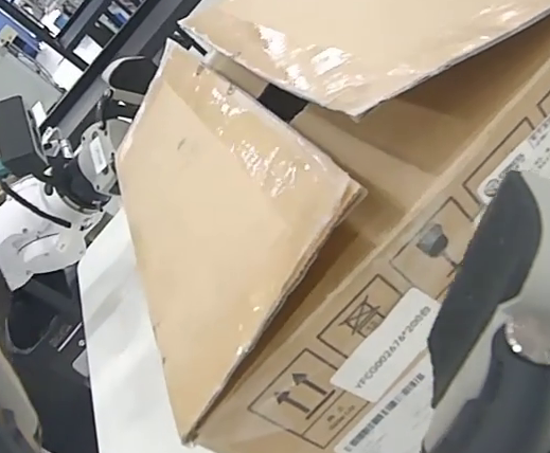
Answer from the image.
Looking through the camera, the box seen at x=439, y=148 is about 193 millimetres away.
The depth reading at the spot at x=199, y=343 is 210 millimetres.
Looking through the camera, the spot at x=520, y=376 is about 76 millimetres away.
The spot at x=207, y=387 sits 197 millimetres from the camera.
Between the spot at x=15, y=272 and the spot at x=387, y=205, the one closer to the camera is the spot at x=387, y=205.
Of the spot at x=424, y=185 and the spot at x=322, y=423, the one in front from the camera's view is the spot at x=424, y=185.
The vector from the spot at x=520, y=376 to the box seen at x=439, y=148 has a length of 129 millimetres.
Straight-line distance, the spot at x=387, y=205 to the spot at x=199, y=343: 90 millimetres.
